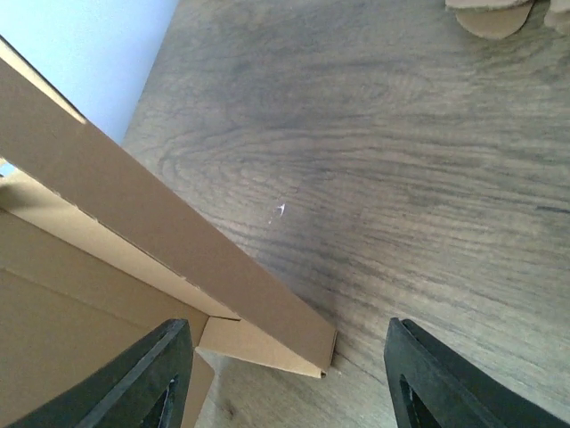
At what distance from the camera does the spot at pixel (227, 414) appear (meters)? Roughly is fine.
around 0.29 m
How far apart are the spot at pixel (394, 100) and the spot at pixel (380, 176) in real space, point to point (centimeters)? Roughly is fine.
around 6 cm
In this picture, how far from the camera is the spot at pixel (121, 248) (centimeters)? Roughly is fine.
around 21 cm
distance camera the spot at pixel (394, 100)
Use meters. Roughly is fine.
around 0.26 m
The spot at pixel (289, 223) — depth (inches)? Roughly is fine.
around 12 in
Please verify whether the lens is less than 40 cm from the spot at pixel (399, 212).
yes
